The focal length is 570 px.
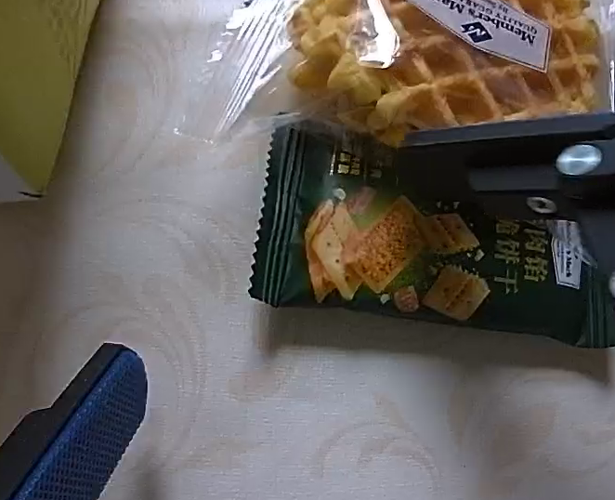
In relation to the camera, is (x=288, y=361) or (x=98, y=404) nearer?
(x=98, y=404)

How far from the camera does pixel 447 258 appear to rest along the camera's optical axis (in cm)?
12.7

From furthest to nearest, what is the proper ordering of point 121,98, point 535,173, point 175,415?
point 121,98 → point 175,415 → point 535,173

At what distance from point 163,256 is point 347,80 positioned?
5.9 cm

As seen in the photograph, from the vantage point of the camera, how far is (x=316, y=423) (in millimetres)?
124

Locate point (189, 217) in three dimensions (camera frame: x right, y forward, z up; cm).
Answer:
(-2.9, 13.6, 0.8)

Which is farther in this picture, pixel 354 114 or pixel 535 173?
pixel 354 114

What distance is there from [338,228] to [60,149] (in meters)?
0.076

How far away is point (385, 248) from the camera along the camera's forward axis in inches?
4.99

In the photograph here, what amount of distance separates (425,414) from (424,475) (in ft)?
0.047

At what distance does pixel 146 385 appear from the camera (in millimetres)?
113

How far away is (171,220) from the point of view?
0.445ft

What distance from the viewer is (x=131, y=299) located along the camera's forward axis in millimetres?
130

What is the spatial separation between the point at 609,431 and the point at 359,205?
0.085 metres

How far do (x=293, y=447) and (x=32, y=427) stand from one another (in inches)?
2.32

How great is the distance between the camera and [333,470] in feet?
0.398

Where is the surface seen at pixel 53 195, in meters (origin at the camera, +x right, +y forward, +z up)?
(-0.065, 0.136, 0.012)

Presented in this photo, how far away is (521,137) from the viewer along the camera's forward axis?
9.2cm

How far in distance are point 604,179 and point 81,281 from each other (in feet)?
0.373

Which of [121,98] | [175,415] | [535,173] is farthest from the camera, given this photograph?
[121,98]

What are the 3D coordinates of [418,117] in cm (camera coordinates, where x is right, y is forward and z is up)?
(2.4, 12.0, 2.9)

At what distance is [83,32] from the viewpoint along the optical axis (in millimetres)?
140

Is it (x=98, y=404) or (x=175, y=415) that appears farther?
(x=175, y=415)
